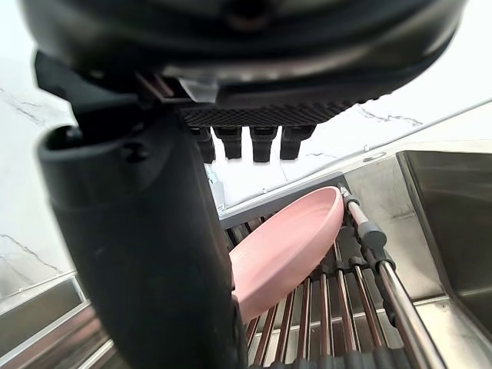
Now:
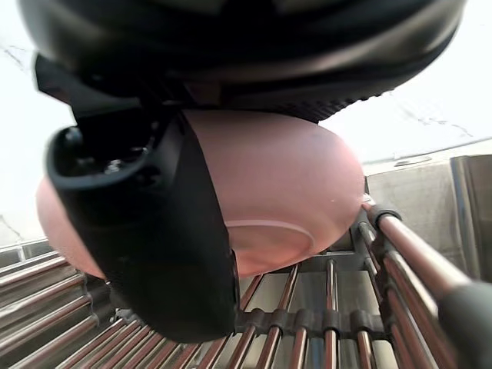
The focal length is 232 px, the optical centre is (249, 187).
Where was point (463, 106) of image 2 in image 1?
[410, 104]
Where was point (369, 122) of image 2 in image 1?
[343, 126]
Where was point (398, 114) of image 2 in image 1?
[364, 117]
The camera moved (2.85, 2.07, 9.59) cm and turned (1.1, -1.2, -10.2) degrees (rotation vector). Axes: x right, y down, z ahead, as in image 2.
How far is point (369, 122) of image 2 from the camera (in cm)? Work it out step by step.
In image 1: (343, 126)
Lens distortion: small
Corrected for the turn = (343, 126) rotated by (-1.1, 1.2, 10.2) degrees = (357, 148)
Disparity in y = 148 - 122 = 26 px
Pixels from centre = 148 - 187 = -39 px
Depth = (focal length × move down - pixels from centre × move ahead) / disparity = (232 × 2.07 - (-39) × 9.59) / 26 = (480.24 - (-374.01)) / 26 = 854.25 / 26 = 32.9 cm
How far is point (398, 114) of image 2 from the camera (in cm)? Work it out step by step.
In image 1: (364, 117)
Lens distortion: small
Corrected for the turn = (364, 117) rotated by (-1.1, 1.2, 10.2) degrees = (380, 143)
Disparity in y = 143 - 114 = 29 px
Pixels from centre = 143 - 187 = -44 px
Depth = (focal length × move down - pixels from centre × move ahead) / disparity = (232 × 2.07 - (-44) × 9.59) / 29 = (480.24 - (-421.96)) / 29 = 902.2 / 29 = 31.1 cm
